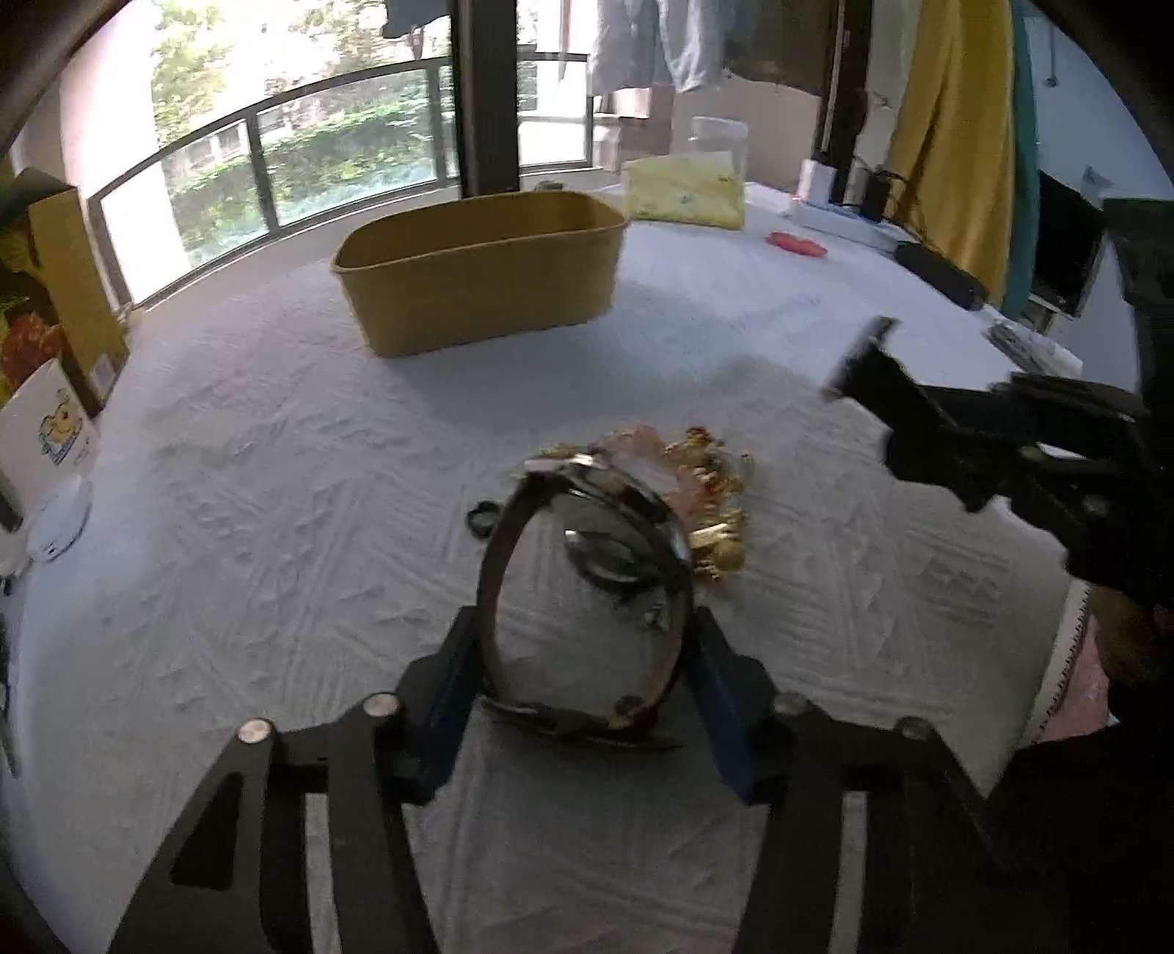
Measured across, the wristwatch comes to 5.3 centimeters.
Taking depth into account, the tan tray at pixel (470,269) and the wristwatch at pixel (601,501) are 14.6 centimeters apart.
